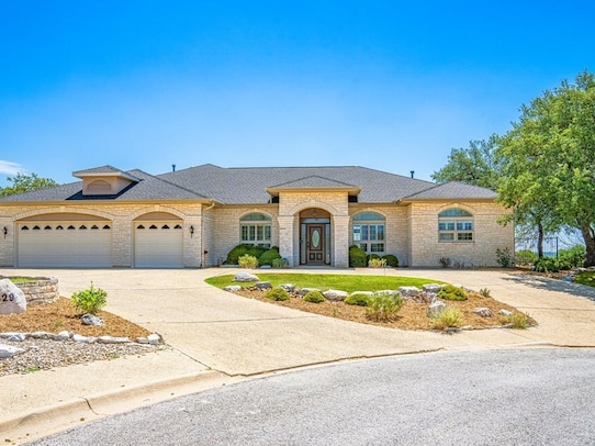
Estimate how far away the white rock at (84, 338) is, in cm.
778.9
